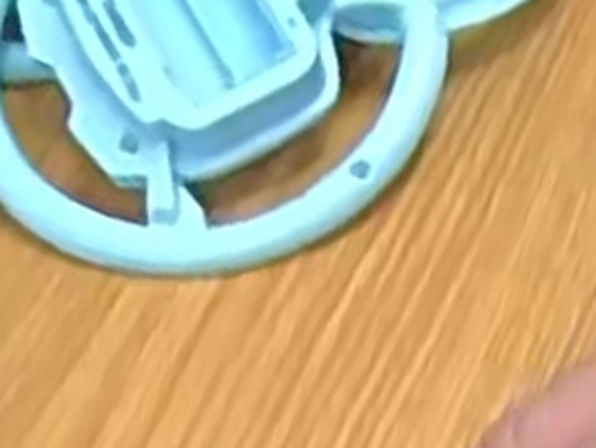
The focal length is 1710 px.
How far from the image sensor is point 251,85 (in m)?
0.346

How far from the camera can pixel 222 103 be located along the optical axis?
1.132 feet

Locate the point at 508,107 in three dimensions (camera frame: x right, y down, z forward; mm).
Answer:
(46, -26, 376)

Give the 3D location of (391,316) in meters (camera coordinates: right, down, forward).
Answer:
(0.018, 0.018, 0.337)

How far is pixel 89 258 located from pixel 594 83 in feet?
0.389

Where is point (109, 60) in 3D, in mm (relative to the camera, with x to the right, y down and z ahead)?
(-38, -33, 352)

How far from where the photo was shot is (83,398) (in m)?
0.333

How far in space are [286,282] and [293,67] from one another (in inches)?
1.71

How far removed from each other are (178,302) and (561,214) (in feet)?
0.265

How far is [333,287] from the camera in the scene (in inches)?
13.54

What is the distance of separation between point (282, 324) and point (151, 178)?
0.041m

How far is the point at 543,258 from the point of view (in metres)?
0.346

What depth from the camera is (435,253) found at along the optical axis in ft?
1.141

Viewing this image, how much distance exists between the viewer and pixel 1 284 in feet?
1.167

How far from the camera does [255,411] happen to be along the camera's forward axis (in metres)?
0.323

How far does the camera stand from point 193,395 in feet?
1.077

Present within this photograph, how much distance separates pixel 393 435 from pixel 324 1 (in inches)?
3.75

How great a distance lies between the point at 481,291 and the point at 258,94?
0.060 meters
